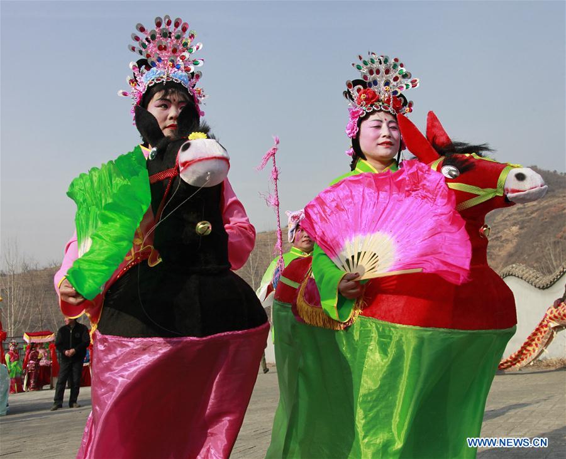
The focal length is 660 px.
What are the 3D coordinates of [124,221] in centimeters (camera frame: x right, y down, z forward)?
(-73, -3, 301)

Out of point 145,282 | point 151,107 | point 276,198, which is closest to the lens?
point 145,282

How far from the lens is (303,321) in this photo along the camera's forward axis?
4.14m

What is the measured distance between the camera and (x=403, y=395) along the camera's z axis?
339 cm

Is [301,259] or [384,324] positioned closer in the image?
[384,324]

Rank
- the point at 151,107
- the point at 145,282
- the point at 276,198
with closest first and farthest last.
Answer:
the point at 145,282, the point at 151,107, the point at 276,198

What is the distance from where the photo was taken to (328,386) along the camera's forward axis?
3.97m

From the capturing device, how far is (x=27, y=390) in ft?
57.3

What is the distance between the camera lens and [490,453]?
5.39 metres

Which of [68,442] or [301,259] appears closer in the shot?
[301,259]

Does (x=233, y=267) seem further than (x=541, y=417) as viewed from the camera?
No

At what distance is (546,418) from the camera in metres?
7.03

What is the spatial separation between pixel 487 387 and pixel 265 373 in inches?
580

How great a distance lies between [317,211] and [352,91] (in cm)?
120

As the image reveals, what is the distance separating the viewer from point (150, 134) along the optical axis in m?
3.35

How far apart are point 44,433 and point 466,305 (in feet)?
21.2

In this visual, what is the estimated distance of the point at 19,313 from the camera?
31.9 m

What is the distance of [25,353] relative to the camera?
18047 mm

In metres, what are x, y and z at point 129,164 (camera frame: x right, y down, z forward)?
(-0.75, -0.32, 3.20)

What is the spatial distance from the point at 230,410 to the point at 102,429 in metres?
0.62

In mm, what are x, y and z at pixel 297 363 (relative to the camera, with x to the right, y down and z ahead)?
(97, 875, 4289)

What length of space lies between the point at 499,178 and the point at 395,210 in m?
0.58

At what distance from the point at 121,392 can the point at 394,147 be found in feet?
7.81
